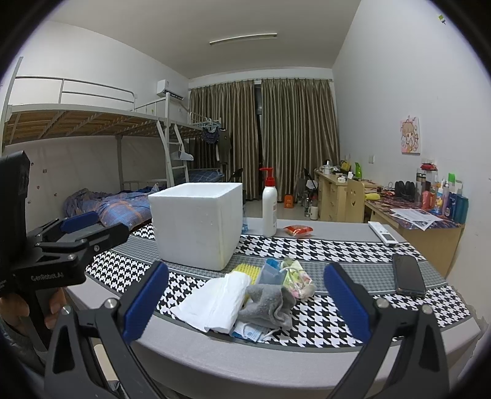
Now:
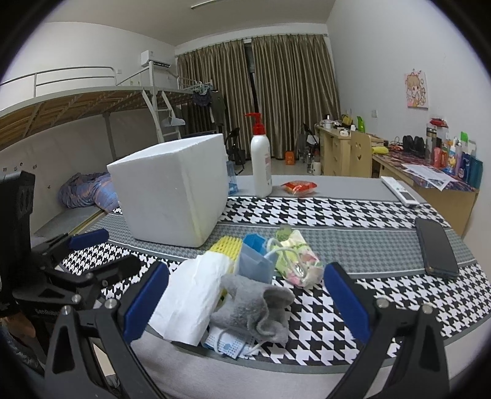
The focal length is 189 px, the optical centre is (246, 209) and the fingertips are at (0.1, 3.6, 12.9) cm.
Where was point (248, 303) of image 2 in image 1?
[271, 295]
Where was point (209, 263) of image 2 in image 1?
[236, 278]
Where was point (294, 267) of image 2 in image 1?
[295, 284]
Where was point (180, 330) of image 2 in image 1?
[219, 319]
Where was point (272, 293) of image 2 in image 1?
[284, 292]
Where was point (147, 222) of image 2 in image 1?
[180, 248]
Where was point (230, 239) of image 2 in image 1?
[246, 266]
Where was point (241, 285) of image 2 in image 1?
[265, 286]
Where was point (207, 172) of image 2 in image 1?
[232, 214]
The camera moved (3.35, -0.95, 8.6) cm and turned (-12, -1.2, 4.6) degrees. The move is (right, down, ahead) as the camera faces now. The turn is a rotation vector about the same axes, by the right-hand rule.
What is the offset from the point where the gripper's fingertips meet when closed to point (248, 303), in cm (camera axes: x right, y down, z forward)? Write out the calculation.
Match in image 1: (271, 295)
Lens distortion: small
Corrected for the turn = (271, 295) rotated by (12, 1.2, -4.6) degrees = (278, 249)
Parallax in y = 249 - 303 = -54 px
Pixels from centre = 249 - 209 = 40 px
Depth = (focal length × move down - pixels from centre × move ahead) / parallax = (189 × (-0.95) - 40 × 8.6) / (-54) = (-179.55 - 344) / (-54) = -523.55 / (-54) = 9.7 cm
Right of the camera ≈ 0.1 cm
Down from the camera ≈ 5.3 cm
From the fingertips = (right, down, depth) - fingertips = (0.1, 5.3, 9.7) - (0.1, 3.6, 12.9) = (0.0, 1.7, -3.2) cm
Between the fingers? maybe
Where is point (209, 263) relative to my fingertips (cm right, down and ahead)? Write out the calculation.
Match in image 1: (236, 278)
Lens distortion: small
Corrected for the turn = (236, 278) rotated by (12, 1.2, -4.6) degrees = (244, 236)
Parallax in x = 244 - 209 = 35 px
Pixels from centre = 244 - 246 = -2 px
Depth = (focal length × move right - pixels from centre × move ahead) / parallax = (189 × 3.35 - (-2) × 8.6) / 35 = (633.15 - (-17.2)) / 35 = 650.35 / 35 = 18.6 cm
Right of the camera ≈ -3.8 cm
Down from the camera ≈ 5.6 cm
From the fingertips = (right, down, depth) - fingertips = (-3.8, 5.6, 18.6) - (0.1, 3.6, 12.9) = (-3.9, 2.0, 5.7) cm
Between the fingers? no
